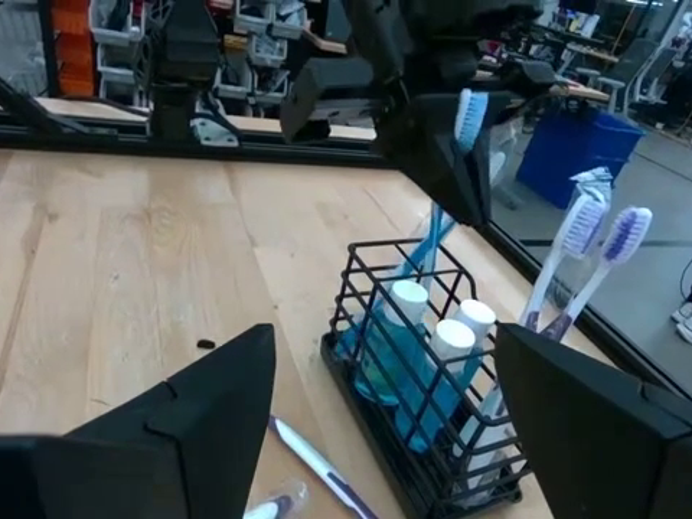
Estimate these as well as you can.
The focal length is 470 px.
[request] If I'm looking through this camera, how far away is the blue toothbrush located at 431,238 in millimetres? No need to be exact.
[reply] about 325 mm
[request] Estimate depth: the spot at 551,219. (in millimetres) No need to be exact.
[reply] about 2927 mm
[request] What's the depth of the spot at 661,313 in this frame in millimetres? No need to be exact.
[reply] about 2229 mm
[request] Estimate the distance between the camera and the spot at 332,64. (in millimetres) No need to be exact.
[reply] about 234 mm
